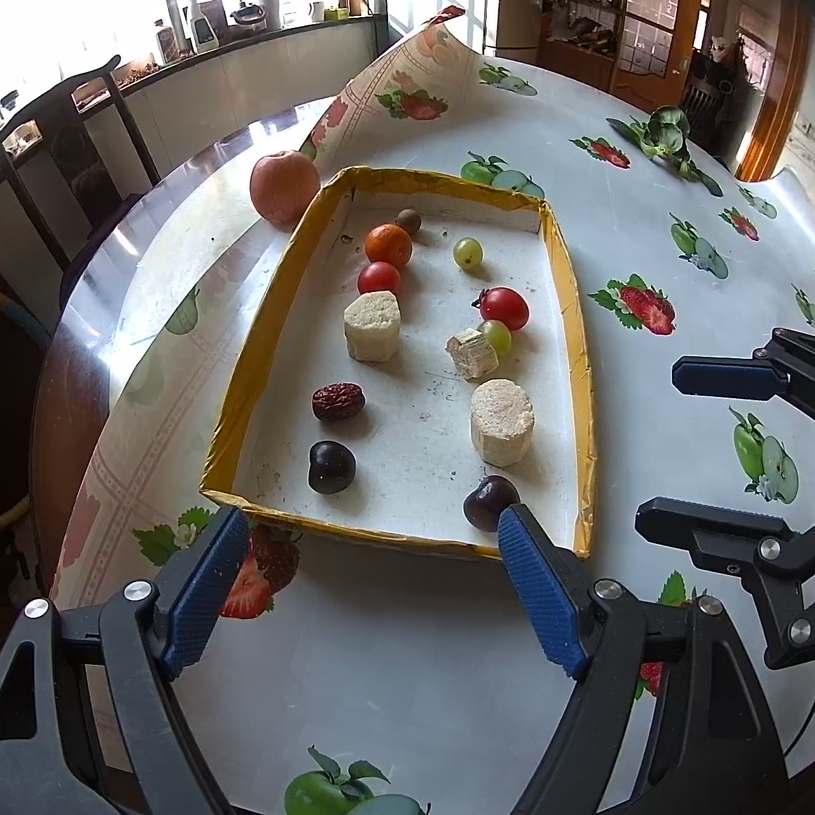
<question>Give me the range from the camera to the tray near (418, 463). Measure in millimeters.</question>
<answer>214 mm.</answer>
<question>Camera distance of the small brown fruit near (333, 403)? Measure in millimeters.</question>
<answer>The small brown fruit near (333, 403) sits about 216 mm away.</answer>
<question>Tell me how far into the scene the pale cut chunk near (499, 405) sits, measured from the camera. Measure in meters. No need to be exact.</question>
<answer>I'd estimate 0.20 m.</answer>
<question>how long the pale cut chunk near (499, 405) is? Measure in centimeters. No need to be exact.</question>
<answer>close to 5 cm</answer>
